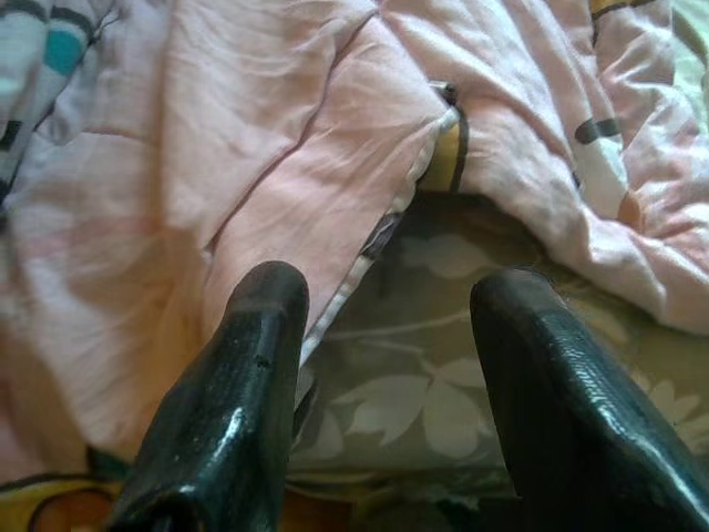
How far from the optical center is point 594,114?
9.44 inches

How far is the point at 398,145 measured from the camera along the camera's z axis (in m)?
0.15

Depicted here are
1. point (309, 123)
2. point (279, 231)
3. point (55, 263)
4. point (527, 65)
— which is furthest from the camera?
point (527, 65)

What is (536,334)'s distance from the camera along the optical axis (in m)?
0.07

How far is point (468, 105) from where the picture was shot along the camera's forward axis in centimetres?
18.8

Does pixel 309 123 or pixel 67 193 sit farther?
pixel 67 193

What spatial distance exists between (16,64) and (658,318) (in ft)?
1.05

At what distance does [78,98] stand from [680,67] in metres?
0.37

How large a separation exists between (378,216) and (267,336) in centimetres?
8.0

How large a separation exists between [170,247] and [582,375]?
132mm

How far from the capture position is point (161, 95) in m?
0.21

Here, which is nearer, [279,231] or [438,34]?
[279,231]

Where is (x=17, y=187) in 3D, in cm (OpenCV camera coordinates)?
(-16.1, -3.8, 21.0)

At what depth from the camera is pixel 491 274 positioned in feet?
0.33

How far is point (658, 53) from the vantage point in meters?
0.26

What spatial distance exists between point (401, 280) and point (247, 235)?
0.09 meters

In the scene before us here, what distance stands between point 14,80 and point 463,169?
20.7 cm

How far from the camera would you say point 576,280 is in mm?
205

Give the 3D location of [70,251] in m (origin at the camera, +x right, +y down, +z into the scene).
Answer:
(-0.121, -0.007, 0.188)

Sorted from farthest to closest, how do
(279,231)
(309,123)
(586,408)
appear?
1. (309,123)
2. (279,231)
3. (586,408)

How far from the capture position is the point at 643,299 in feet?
0.66

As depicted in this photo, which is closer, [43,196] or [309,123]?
[309,123]

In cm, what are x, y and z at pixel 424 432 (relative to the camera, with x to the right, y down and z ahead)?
(3.3, 8.0, 21.4)
